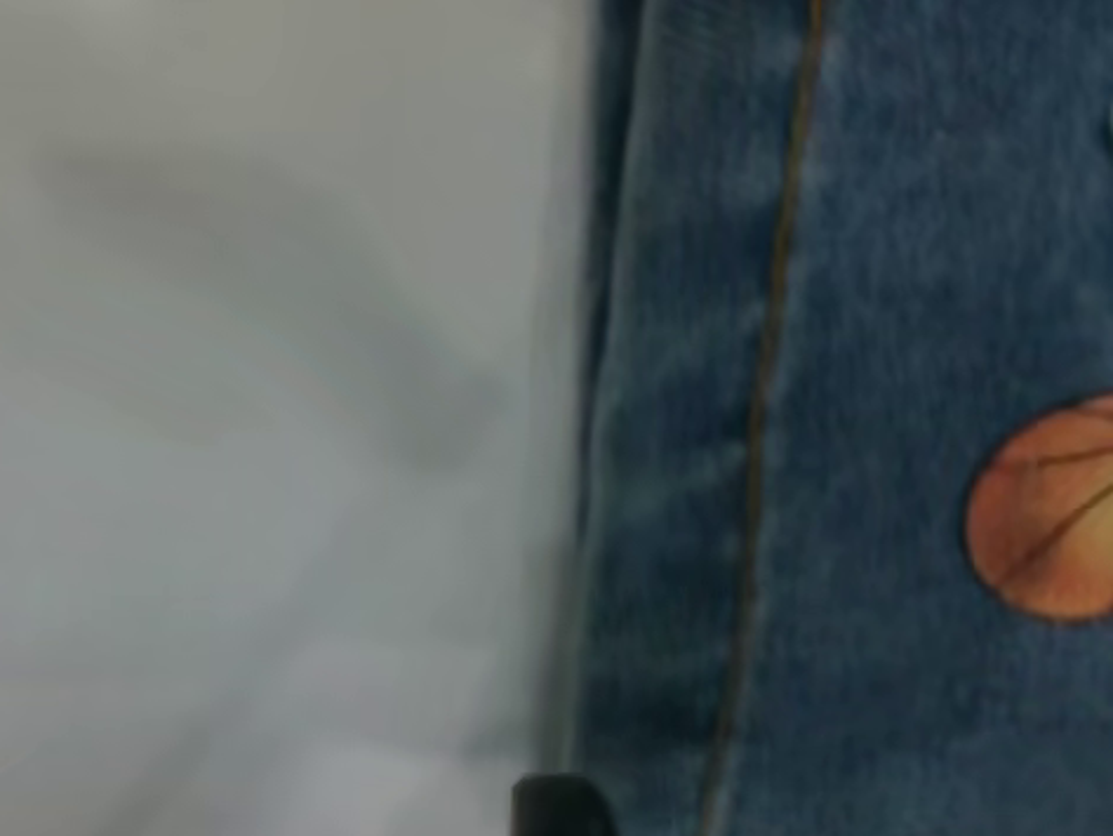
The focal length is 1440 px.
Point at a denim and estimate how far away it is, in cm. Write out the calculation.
Position in the image: (855, 274)
Edge pixels: (587, 427), (1020, 427)
Size in pixels = 1020 - 587 = 433 px
True size: about 4.5 cm
Depth = focal length * true size / size in pixels = 1440 * 4.5 / 433 = 15.0 cm
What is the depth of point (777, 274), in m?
0.145
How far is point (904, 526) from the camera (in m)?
0.158
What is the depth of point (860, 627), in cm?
16.3
